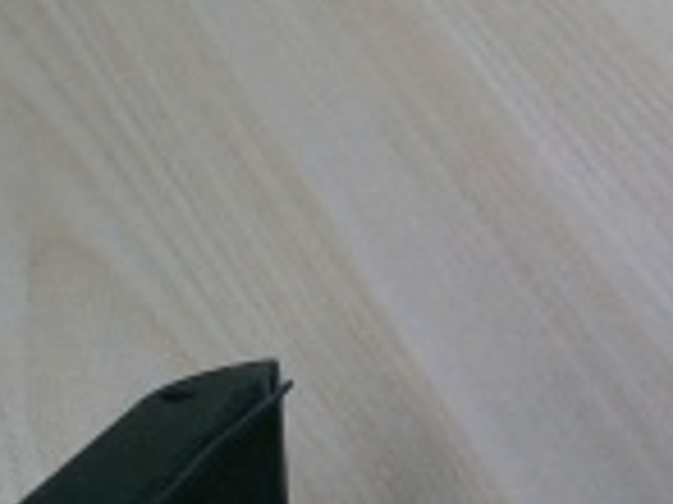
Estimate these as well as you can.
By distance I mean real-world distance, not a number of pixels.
The vector from pixel (423, 89) to pixel (634, 84) has a length of 0.034 metres.
Along the depth axis, pixel (606, 213) lies beyond pixel (634, 460) by 0.022 metres.
Pixel (634, 84) is at a depth of 0.155 metres.
Pixel (634, 460) and pixel (670, 387) are 0.012 metres apart.
The distance between the lens and pixel (670, 387) is 0.126 metres.
Pixel (89, 396) appears at a camera distance of 0.146 metres.
From the viewpoint of this photo, pixel (423, 89) is 0.164 metres away.
The distance from the camera to pixel (469, 75) is 0.164 metres.
